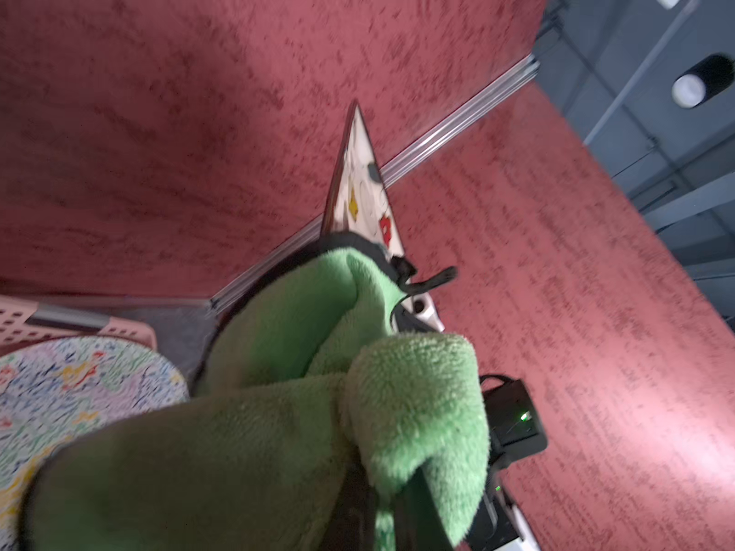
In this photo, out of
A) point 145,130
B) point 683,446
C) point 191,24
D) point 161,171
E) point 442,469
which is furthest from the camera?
point 683,446

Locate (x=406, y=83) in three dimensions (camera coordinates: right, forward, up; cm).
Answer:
(6.8, 52.7, 31.0)

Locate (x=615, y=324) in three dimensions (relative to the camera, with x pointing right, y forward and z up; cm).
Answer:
(50.7, 60.3, -9.3)

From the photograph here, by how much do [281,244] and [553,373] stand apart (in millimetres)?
689

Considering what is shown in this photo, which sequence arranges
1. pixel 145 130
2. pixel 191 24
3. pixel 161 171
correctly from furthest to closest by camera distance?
pixel 161 171 → pixel 145 130 → pixel 191 24

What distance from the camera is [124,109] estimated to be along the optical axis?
0.34 metres

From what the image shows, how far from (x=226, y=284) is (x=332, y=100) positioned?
55.1 centimetres

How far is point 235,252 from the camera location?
2.371 ft

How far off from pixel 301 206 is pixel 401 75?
32.5cm

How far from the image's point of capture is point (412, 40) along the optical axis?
0.45 meters

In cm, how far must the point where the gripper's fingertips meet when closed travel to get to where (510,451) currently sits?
31.4

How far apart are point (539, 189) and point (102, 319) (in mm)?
824

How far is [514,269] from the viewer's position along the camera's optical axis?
26.24 inches

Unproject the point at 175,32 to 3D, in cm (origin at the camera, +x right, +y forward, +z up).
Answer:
(-18.4, 30.6, 21.9)

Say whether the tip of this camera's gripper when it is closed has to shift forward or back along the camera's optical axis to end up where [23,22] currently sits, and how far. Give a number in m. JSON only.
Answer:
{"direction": "forward", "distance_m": 0.159}

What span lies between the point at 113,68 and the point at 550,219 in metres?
0.73

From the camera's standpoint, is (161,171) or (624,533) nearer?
(161,171)

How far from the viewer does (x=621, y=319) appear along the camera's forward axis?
23.64 inches

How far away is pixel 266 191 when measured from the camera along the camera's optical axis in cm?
58.9

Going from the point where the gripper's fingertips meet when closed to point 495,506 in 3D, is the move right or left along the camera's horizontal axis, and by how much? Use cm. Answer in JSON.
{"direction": "right", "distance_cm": 13.1}

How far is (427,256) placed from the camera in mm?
725

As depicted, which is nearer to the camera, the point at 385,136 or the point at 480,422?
the point at 480,422

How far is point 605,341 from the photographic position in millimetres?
606

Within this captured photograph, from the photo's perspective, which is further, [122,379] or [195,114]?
[122,379]

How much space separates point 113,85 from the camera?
32.1 centimetres

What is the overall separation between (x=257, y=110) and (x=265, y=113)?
0.01 meters

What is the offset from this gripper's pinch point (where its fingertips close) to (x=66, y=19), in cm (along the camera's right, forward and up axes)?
(-25.0, 16.9, 24.5)
